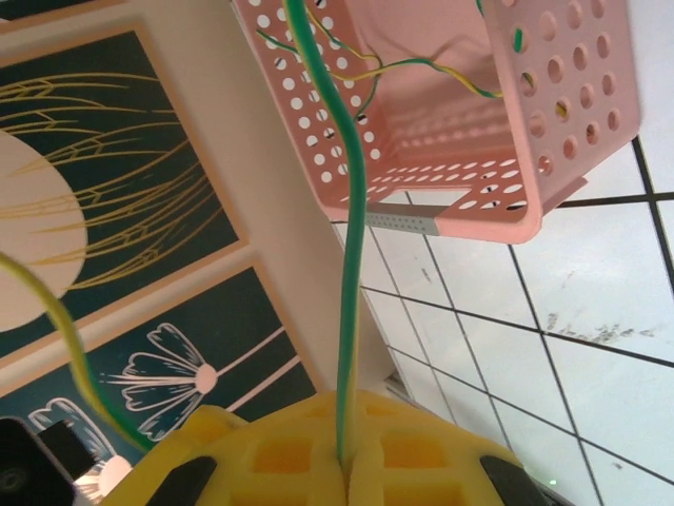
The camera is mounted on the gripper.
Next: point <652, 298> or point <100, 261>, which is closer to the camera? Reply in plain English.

Point <652, 298> is closer.

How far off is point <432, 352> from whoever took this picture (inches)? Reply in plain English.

The camera is 19.4 inches from point <432, 352>.

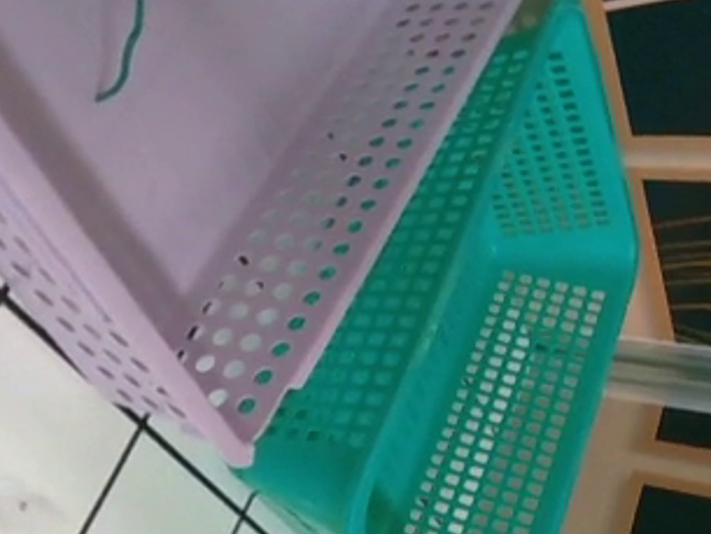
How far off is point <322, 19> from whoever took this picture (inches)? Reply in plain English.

The camera is 19.7 inches from point <322, 19>.

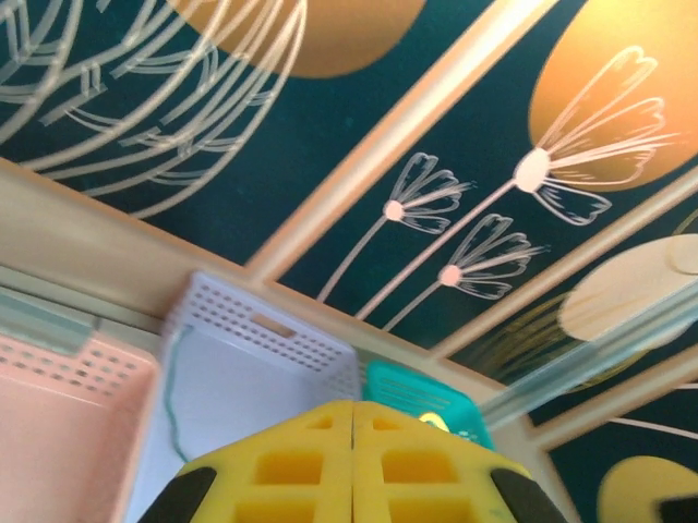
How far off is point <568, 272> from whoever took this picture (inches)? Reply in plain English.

The camera is 24.5 inches from point <568, 272>.

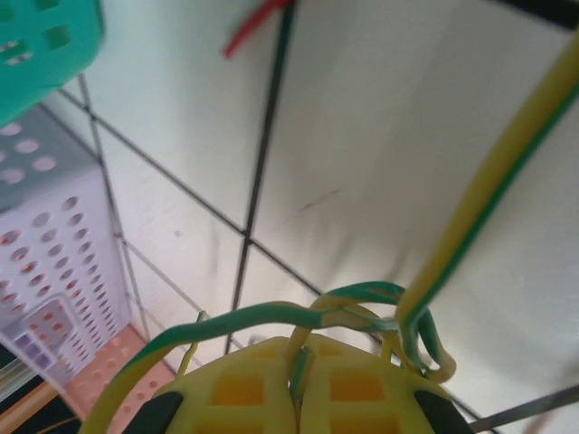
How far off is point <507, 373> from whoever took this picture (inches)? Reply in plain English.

The camera is 3.7 inches from point <507, 373>.

